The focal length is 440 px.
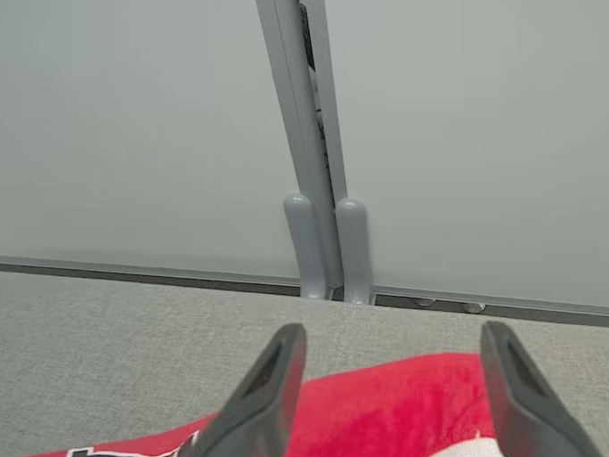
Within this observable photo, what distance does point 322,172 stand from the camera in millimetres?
571

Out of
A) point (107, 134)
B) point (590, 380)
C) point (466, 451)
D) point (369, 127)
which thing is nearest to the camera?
point (466, 451)

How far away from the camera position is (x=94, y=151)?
0.642 metres

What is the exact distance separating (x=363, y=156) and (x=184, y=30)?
22.2cm

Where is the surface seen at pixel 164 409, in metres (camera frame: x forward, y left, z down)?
(0.231, 0.072, 0.093)

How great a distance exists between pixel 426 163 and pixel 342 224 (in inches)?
5.56

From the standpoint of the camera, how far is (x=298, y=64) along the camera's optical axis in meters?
0.500

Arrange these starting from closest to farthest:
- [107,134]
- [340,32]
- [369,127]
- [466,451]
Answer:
[466,451] < [340,32] < [369,127] < [107,134]

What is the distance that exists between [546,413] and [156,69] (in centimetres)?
55.4

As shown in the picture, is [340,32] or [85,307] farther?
[340,32]

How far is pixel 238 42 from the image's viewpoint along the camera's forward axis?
499mm

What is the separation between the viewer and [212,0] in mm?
482

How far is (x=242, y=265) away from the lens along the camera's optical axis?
0.713 meters

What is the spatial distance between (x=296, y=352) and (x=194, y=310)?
221 mm

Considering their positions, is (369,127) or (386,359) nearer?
(386,359)

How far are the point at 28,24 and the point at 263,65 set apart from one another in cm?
25.6

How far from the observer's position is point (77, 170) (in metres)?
0.671

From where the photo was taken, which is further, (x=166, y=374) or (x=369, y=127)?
(x=369, y=127)

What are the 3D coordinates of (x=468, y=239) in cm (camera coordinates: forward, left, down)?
(56.5, -21.9, 1.1)

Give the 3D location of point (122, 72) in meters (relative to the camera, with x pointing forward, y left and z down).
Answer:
(0.558, 0.198, -0.170)

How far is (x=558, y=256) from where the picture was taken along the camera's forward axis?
0.540 meters

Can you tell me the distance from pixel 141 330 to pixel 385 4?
35.5 centimetres

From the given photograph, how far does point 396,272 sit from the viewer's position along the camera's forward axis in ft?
2.091
